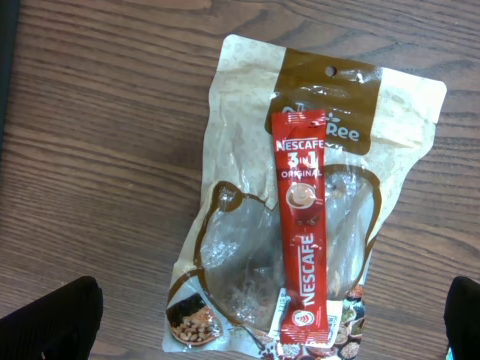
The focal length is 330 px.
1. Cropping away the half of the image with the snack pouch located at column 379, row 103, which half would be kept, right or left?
left
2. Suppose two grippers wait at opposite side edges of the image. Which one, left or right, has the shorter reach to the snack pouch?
right
